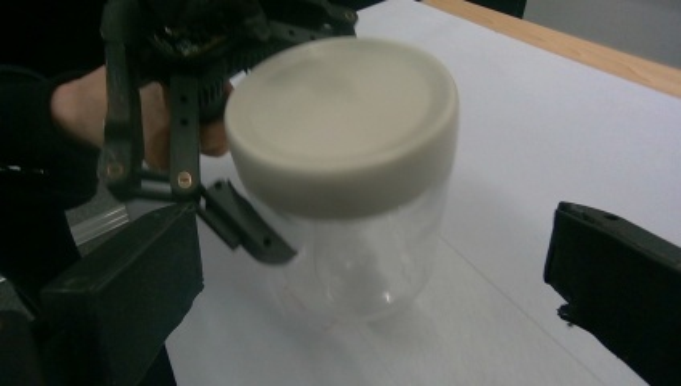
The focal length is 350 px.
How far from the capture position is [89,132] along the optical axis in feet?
0.671

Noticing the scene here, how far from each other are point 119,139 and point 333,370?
0.168m

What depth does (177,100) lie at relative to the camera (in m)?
0.131

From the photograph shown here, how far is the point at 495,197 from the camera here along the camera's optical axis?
0.284 metres

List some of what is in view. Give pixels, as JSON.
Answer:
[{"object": "clear jar", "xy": [365, 248]}]

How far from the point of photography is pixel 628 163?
0.968ft

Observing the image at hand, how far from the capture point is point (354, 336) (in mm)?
219

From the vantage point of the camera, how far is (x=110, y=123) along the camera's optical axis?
11.5cm

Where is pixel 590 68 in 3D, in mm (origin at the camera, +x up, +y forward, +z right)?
(143, 399, 289)

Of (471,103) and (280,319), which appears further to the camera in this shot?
(471,103)

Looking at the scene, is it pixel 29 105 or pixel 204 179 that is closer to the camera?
pixel 29 105

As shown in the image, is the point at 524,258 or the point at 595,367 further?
the point at 524,258

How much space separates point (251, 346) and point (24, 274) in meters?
0.342

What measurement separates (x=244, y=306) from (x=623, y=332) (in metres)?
0.215

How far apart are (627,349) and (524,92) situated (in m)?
0.369

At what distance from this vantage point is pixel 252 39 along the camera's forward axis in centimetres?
14.8

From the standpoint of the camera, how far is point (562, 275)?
8.4 centimetres

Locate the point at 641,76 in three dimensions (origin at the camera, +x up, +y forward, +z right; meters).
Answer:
(0.132, 0.394, 0.342)
